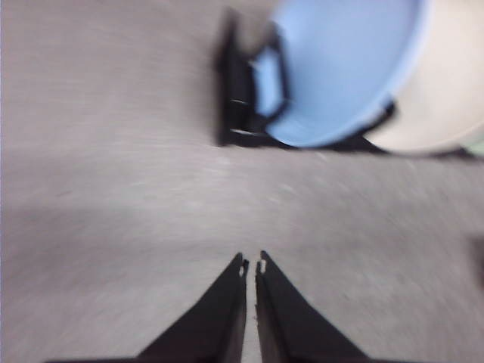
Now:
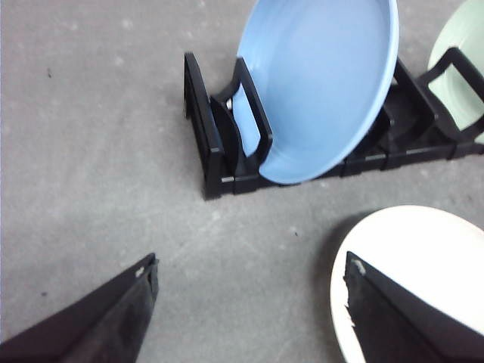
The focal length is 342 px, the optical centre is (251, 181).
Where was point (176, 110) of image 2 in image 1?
[205, 59]
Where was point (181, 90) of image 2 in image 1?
[211, 40]
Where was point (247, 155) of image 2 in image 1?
[263, 114]
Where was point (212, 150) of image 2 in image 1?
[234, 101]
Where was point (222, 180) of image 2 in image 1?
[235, 131]
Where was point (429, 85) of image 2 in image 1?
hidden
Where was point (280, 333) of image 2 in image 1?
hidden
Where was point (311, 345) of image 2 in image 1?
hidden
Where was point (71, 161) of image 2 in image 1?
[103, 84]
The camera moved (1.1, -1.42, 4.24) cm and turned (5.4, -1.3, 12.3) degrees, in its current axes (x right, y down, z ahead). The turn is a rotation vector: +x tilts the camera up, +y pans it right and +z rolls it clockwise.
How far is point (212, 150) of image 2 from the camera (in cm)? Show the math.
Same point in image 1: (234, 101)
Lens distortion: small
Corrected for the turn = (234, 101) rotated by (-5.4, 1.3, -12.3) degrees = (229, 139)
Parallax in x = 229 - 212 = 17 px
Pixels from centre = 229 - 251 = -22 px
Depth = (focal length * move right - pixels from centre * move ahead) / parallax = (342 * 1.1 - (-22) * 4.24) / 17 = (376.2 - (-93.28)) / 17 = 469.48 / 17 = 27.6 cm
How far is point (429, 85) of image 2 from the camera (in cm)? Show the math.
Same point in image 1: hidden, so can't triangulate
Depth ≈ 45.0 cm
